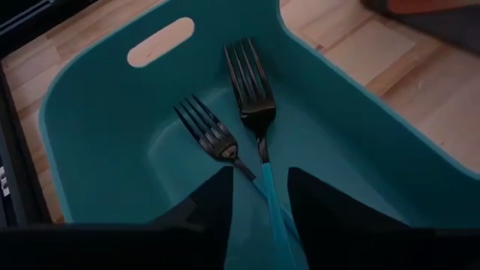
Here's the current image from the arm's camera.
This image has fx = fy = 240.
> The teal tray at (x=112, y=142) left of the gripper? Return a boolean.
true
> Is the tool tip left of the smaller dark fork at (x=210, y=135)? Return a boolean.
false
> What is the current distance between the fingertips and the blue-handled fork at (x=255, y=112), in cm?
5.9
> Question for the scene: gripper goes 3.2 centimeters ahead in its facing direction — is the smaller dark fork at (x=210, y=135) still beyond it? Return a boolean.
true
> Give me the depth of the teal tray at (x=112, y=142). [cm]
15.3
